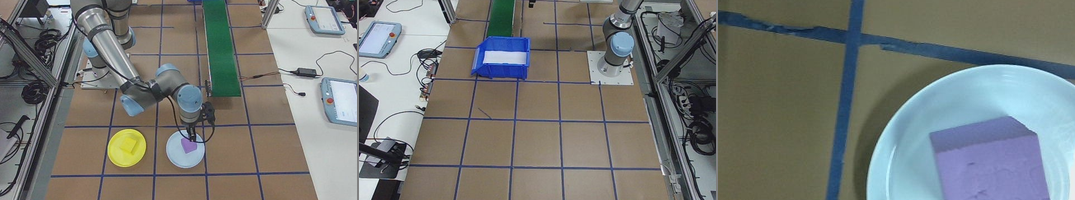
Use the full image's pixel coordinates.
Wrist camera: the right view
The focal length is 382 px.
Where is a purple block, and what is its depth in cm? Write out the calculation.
Pixel: (992, 178)
Opposite edges: (943, 190), (1043, 168)
Size in the image = √((1043 - 943)² + (190 - 168)²) = 102 px
Real size ≈ 6.2 cm
Distance = focal length · real size / size in the image = 382 · 6.2 / 102 = 23.2 cm
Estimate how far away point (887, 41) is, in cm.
28.3
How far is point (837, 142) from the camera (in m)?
0.293
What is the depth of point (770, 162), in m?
0.299
